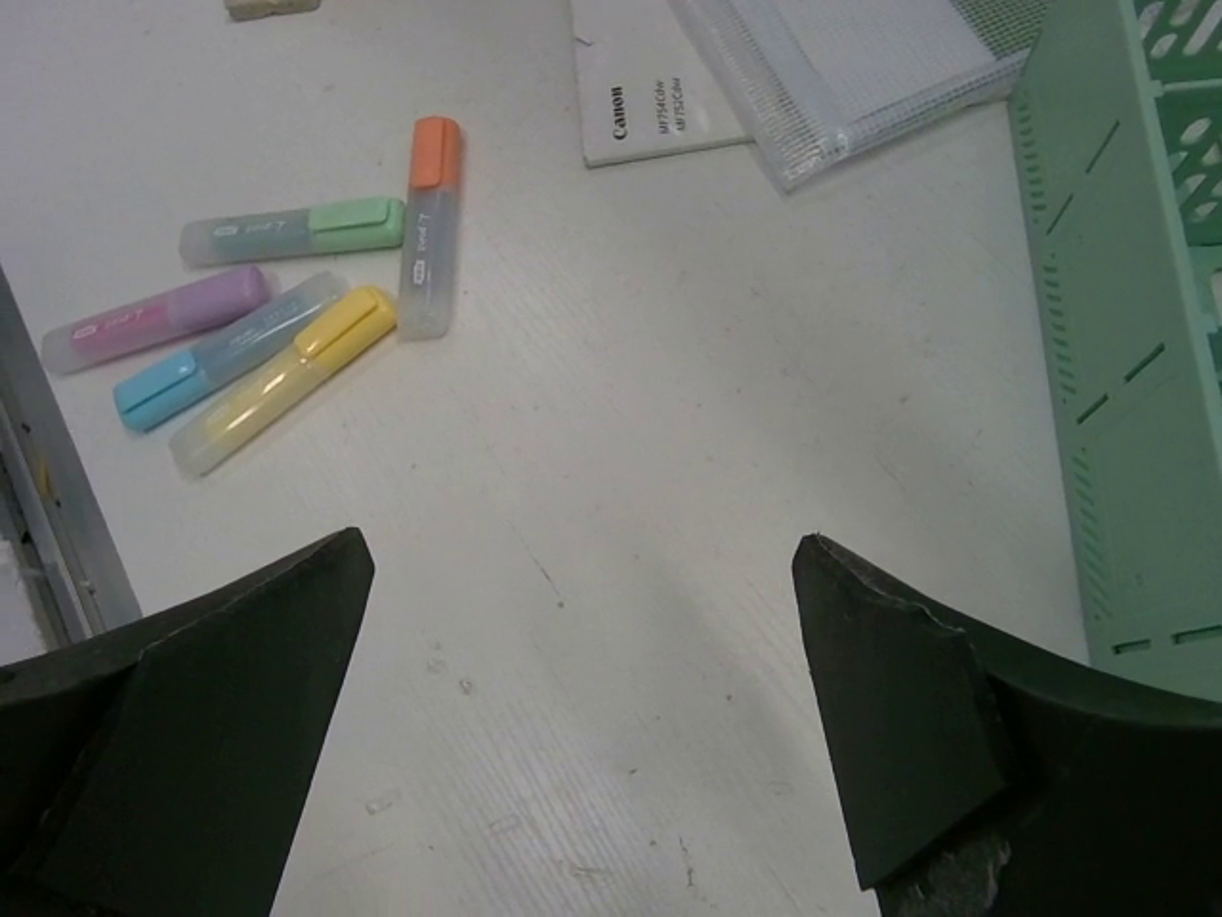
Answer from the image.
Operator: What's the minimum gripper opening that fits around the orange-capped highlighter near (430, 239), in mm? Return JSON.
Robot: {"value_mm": 23}
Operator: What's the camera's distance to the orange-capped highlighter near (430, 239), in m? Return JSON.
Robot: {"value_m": 0.345}
